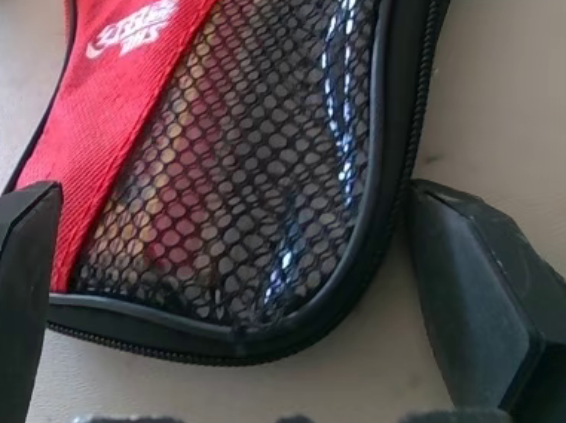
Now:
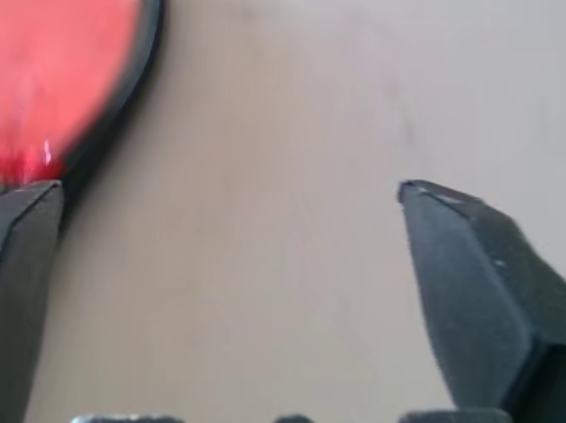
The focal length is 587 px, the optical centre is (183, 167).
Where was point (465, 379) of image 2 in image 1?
on the gripper
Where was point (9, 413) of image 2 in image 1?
on the gripper
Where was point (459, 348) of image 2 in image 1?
on the gripper
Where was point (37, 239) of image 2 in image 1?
on the gripper
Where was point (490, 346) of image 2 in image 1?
on the gripper
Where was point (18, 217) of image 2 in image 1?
on the gripper
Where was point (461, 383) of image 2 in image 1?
on the gripper
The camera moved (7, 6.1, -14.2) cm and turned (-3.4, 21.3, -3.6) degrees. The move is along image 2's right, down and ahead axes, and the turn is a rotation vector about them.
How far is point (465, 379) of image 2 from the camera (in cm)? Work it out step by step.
Same point in image 1: it moves with the camera, so can't triangulate
Depth by eye ~ 9.1 cm
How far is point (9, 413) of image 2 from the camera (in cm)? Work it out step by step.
Same point in image 1: it moves with the camera, so can't triangulate
Depth by eye ~ 8.7 cm
